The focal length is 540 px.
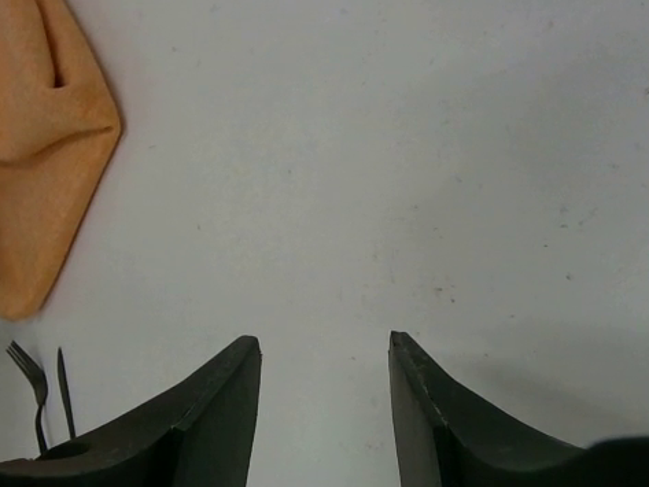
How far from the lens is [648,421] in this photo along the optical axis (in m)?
0.156

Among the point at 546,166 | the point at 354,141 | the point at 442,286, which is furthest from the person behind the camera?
the point at 354,141

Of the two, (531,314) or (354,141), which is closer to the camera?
(531,314)

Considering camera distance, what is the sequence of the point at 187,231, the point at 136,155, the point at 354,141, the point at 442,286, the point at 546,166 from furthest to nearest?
the point at 136,155, the point at 187,231, the point at 354,141, the point at 442,286, the point at 546,166

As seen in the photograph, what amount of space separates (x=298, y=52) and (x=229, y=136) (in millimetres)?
63

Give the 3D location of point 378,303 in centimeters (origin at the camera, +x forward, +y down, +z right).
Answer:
(22.9, 2.6, 2.3)

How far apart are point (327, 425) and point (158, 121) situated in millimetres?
231

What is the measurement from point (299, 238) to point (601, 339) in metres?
0.143

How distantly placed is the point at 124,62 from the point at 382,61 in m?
0.240

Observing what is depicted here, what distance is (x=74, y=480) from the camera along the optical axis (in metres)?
0.046

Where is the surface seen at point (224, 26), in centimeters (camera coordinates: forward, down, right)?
(31.9, -12.4, -5.7)

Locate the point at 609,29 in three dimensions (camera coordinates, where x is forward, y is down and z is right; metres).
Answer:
(0.172, -0.068, 0.091)

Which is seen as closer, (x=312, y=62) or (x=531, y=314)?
(x=531, y=314)

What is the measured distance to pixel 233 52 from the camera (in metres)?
0.311

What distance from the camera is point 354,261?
239 millimetres

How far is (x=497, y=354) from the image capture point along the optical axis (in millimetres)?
191

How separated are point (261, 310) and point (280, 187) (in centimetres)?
6.4

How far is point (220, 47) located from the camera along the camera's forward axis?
1.054 ft

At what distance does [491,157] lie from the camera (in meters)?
0.198

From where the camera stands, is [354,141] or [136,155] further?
[136,155]

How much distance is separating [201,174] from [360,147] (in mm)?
122

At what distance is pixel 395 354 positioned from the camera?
0.400 ft

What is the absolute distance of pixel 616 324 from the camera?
16.4cm
